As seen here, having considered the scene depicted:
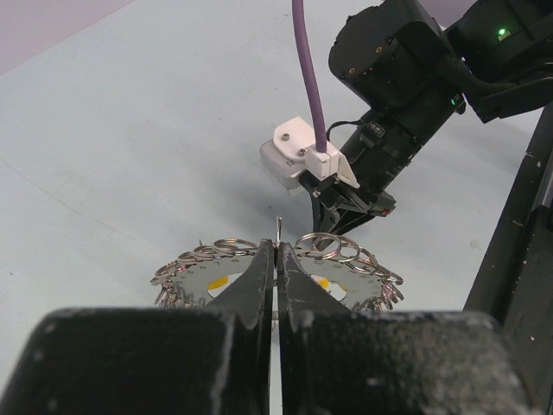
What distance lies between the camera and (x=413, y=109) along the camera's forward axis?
0.909ft

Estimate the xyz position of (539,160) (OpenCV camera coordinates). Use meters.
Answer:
(0.392, -0.075, 0.503)

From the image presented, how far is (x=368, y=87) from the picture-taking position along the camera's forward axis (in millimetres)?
253

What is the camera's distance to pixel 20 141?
0.447 metres

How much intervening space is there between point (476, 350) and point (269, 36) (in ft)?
2.125

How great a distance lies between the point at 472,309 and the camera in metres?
0.383

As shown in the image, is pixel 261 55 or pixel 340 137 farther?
pixel 261 55

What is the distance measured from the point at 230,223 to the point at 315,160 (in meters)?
0.199

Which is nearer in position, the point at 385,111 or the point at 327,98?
the point at 385,111

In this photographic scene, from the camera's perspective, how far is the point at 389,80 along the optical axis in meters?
0.250

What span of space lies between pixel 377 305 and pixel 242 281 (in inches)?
5.48

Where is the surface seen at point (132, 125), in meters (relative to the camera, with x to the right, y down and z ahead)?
(-0.208, -0.119, 0.476)

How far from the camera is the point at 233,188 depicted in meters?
0.438

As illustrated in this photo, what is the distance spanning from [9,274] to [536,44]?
0.518 metres

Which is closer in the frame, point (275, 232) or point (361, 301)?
point (361, 301)

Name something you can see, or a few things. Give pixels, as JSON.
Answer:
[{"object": "ring", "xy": [205, 275]}]

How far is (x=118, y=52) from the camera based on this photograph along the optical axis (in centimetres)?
54.4

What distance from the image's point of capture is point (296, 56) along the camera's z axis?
573 millimetres
